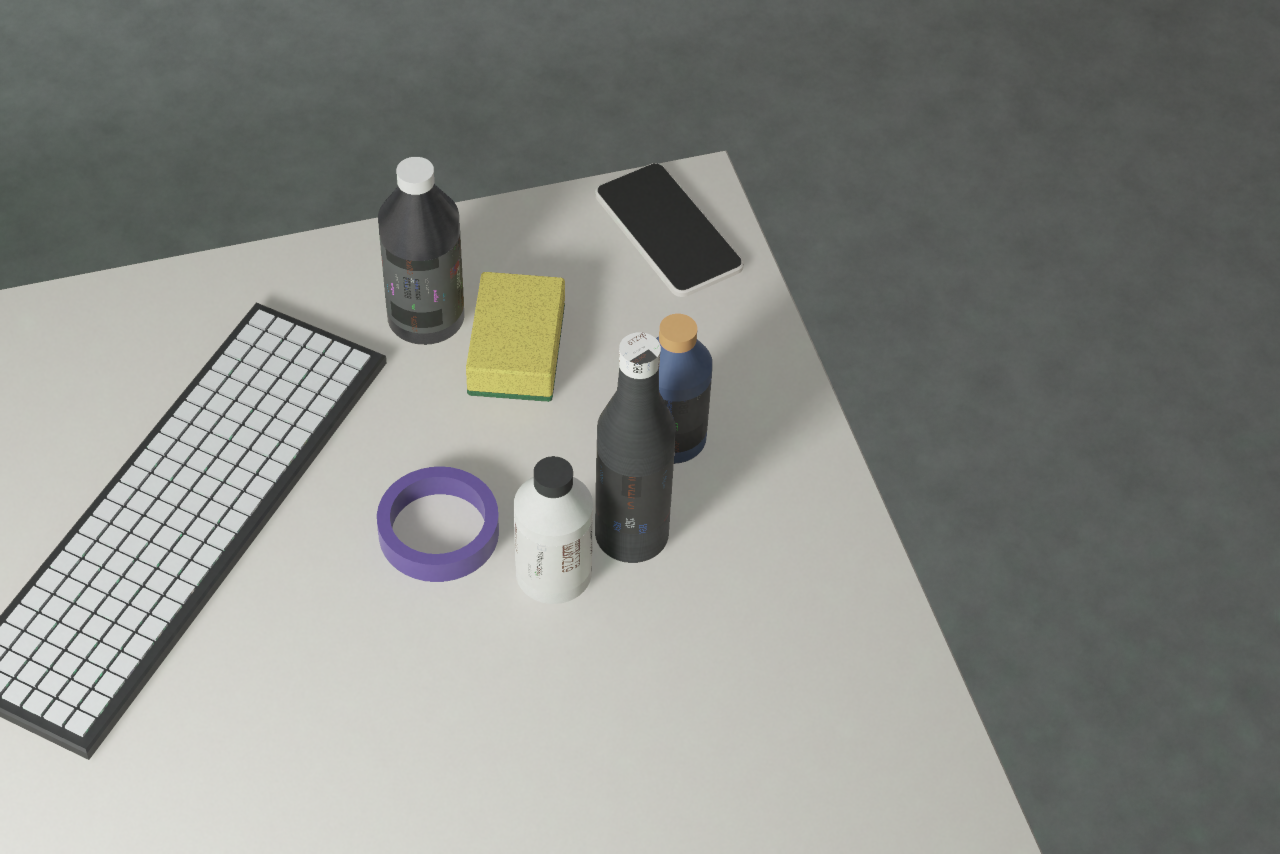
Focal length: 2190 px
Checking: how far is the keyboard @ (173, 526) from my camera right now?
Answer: 1.74 meters.
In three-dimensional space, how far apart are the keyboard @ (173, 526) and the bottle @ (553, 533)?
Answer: 0.32 meters.
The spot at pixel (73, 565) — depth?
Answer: 1.72 meters.
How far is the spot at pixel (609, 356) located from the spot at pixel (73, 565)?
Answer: 0.48 meters.
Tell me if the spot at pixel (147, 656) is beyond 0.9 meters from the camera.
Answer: Yes.
